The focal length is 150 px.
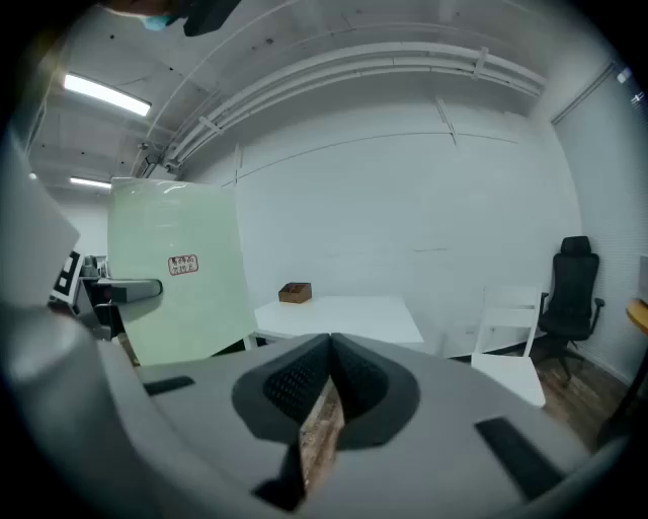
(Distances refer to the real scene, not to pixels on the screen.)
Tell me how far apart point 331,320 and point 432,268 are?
93.4 centimetres

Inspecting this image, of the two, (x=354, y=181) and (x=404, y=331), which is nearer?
(x=404, y=331)

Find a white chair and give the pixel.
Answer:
[507, 375]

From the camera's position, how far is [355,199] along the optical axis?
4.153 feet

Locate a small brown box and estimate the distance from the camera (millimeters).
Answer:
(295, 293), 1073 millimeters

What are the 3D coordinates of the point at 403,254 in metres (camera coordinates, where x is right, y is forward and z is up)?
(0.622, 1.158, 0.020)

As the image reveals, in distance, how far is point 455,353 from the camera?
39.65 inches

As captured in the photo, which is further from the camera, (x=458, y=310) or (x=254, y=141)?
(x=254, y=141)

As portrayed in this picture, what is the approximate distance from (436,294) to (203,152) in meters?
4.141

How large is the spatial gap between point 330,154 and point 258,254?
129.1cm

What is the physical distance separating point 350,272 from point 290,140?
1.609 metres

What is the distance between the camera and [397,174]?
1141 mm

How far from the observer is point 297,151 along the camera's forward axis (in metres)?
1.434

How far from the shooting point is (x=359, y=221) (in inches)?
49.76

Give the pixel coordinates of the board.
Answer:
[177,269]

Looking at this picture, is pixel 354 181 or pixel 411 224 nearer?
pixel 411 224

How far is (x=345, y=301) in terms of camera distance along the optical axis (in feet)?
3.309

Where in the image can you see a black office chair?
(572, 295)

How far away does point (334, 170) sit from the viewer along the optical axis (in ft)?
4.316

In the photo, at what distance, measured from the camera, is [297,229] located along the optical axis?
4.769ft

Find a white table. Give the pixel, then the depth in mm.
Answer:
(339, 317), 744 mm

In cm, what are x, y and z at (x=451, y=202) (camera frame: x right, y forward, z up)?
(101.9, 100.7, 45.2)
